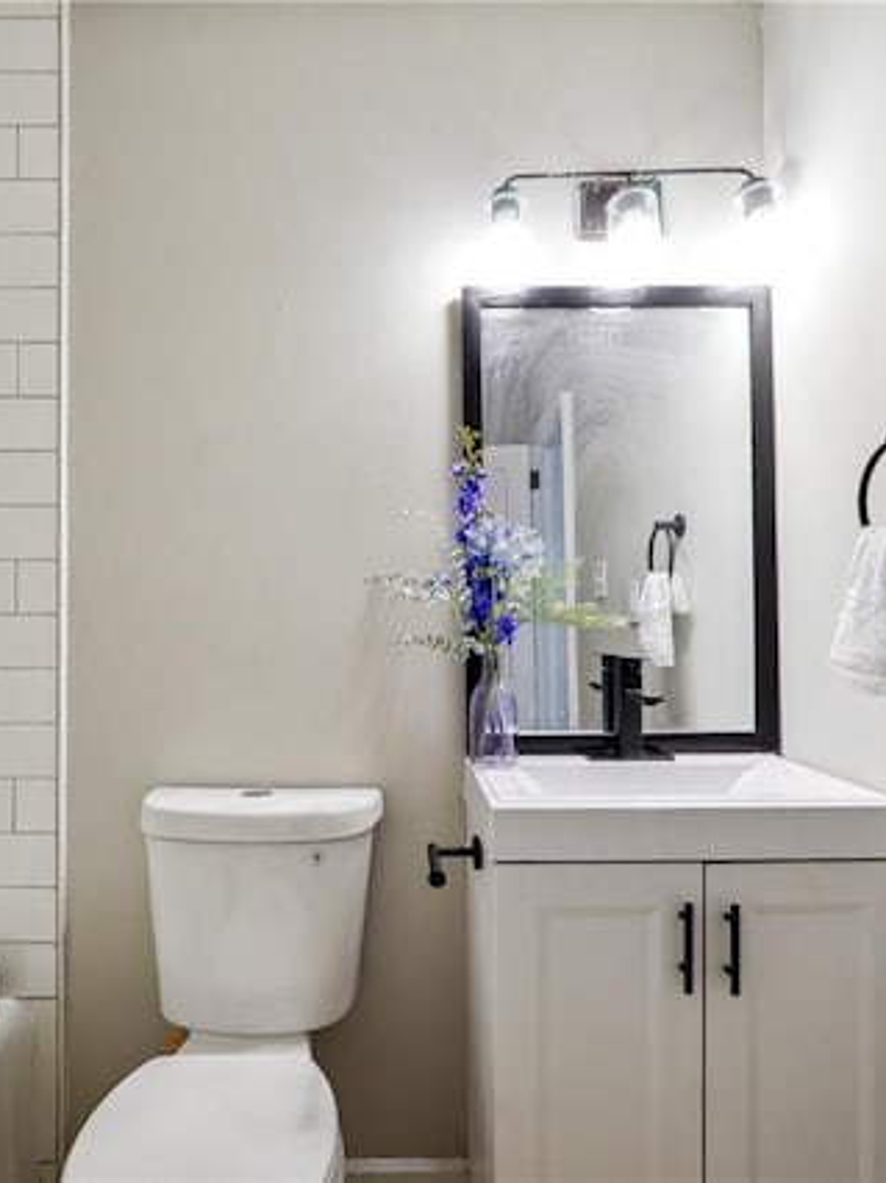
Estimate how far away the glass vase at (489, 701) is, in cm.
160.4
